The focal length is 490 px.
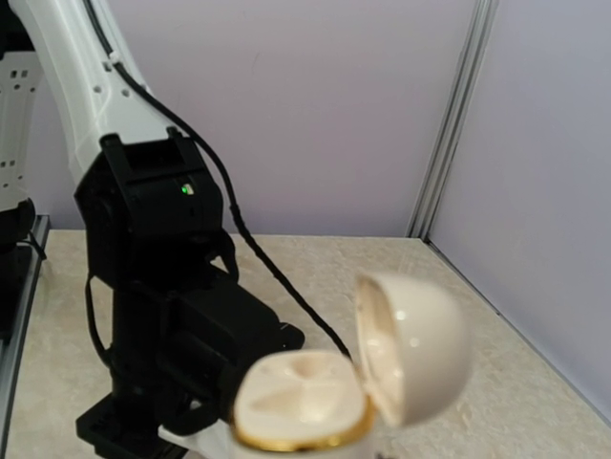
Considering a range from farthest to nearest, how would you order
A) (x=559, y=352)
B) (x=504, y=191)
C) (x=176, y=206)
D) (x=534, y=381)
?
(x=504, y=191), (x=559, y=352), (x=534, y=381), (x=176, y=206)

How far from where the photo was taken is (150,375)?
308 millimetres

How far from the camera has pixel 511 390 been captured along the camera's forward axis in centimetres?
60.4

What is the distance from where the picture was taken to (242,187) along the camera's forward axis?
0.872 m

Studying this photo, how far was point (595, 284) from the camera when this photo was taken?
2.114 ft

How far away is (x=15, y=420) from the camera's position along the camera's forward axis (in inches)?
16.25

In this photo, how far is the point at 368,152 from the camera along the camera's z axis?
3.034 ft

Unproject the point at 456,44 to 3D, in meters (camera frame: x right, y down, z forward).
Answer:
(0.299, -0.355, 0.876)

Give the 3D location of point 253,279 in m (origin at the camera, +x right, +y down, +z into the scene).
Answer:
(-0.071, 0.075, 0.733)

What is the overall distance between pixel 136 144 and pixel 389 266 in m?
0.648

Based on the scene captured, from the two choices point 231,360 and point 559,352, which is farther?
point 559,352

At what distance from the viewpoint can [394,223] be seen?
1031mm

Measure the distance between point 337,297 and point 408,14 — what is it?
1.675 ft

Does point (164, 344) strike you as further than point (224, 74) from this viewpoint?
No

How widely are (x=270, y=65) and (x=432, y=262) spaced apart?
468 millimetres

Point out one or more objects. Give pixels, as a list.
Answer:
- case (301,402)

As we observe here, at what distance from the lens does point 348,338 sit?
649 millimetres

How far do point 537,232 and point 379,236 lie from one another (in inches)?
14.12
